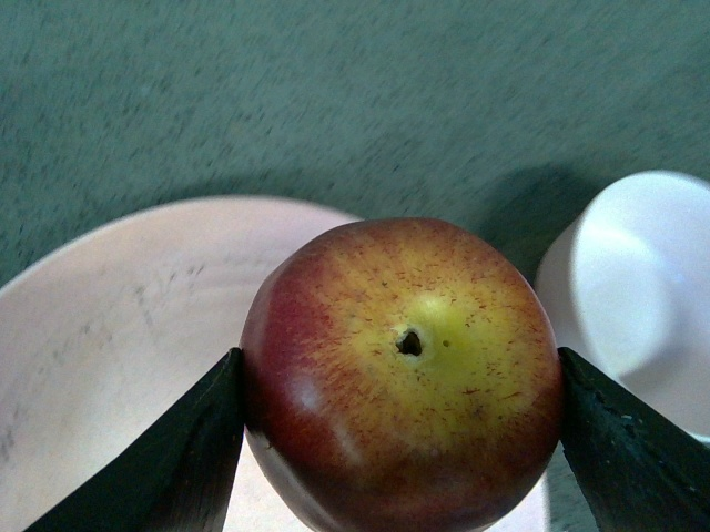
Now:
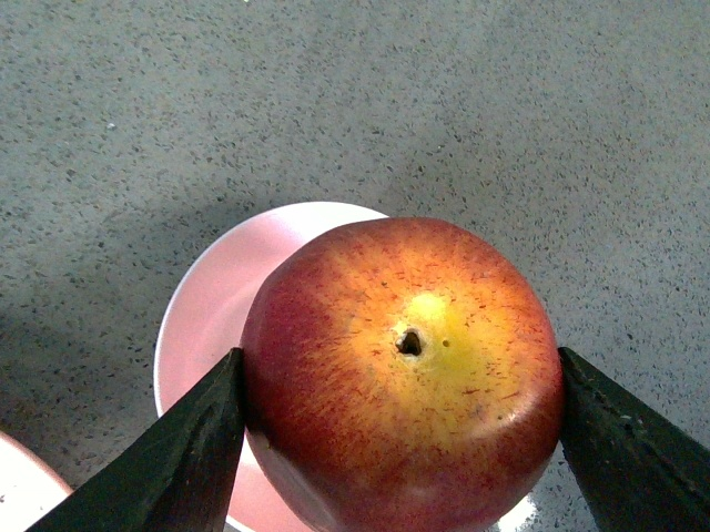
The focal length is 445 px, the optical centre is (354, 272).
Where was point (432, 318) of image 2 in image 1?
moved
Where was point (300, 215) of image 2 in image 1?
[648, 179]
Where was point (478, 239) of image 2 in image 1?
moved
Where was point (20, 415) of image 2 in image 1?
hidden
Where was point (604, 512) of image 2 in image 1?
on the gripper
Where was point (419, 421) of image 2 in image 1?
moved
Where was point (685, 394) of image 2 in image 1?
out of view
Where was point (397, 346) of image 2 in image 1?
moved
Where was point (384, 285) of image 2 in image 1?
moved
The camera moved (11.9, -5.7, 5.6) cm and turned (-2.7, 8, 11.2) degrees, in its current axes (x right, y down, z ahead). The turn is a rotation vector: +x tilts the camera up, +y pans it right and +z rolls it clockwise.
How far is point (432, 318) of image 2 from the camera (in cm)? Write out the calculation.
Match in image 1: it moved, so can't triangulate
Depth by eye ≈ 8.6 cm
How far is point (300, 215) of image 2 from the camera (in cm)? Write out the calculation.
Match in image 1: (648, 179)
Lens distortion: small
With the camera's turn undone = (648, 179) rotated by (2.7, -8, -11.2) degrees = (546, 118)
Disparity in x = 546 - 300 = 246 px
Pixels from centre = 546 - 354 = 192 px
Depth = (focal length * move right - pixels from centre * move ahead) / disparity = (445 * 11.9 - 192 * 5.6) / 246 = (5295.5 - 1075.2) / 246 = 4220.3 / 246 = 17.2 cm
